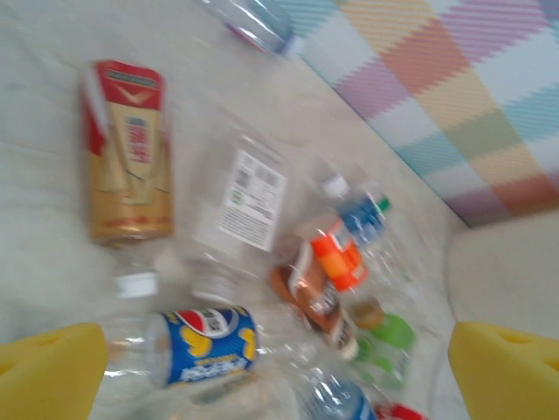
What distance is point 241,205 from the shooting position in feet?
1.053

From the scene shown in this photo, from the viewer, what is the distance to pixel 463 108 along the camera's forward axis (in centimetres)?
51.7

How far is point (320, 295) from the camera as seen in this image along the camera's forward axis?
0.350 m

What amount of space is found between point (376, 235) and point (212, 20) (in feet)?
1.080

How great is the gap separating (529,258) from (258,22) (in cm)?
53.1

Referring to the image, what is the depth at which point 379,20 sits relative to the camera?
44.4cm

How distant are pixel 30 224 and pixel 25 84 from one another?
0.116m

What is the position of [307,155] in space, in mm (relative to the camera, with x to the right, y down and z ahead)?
(44, -76, 467)

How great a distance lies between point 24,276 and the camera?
251 mm

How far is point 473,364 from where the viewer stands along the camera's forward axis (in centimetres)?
8.4

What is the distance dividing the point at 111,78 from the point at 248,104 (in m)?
0.190

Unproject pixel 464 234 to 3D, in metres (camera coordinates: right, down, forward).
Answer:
(0.367, 0.044, 0.658)

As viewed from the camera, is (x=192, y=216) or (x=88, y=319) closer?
(x=88, y=319)

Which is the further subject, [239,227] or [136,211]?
[239,227]

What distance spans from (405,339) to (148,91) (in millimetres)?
395

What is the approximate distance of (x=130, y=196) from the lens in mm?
248

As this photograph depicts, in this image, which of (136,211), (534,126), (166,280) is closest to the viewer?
(136,211)

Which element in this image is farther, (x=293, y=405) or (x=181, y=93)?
(x=181, y=93)

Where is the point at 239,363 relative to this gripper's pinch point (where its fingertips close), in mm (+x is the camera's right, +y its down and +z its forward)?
(-29, 90, 188)

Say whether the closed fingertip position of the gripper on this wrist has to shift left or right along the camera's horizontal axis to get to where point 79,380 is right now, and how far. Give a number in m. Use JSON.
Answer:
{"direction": "left", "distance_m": 0.047}

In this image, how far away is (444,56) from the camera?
0.459 m

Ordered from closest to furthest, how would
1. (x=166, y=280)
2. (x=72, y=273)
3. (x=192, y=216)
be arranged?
1. (x=72, y=273)
2. (x=166, y=280)
3. (x=192, y=216)

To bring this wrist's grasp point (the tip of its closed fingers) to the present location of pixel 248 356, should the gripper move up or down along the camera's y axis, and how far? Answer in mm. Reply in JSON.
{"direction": "down", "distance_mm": 85}

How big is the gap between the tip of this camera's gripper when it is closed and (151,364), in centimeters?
18.9

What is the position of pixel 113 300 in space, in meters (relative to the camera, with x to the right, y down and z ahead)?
(-0.135, 0.074, 0.284)

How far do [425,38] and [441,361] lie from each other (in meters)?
0.497

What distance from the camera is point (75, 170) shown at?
11.30 inches
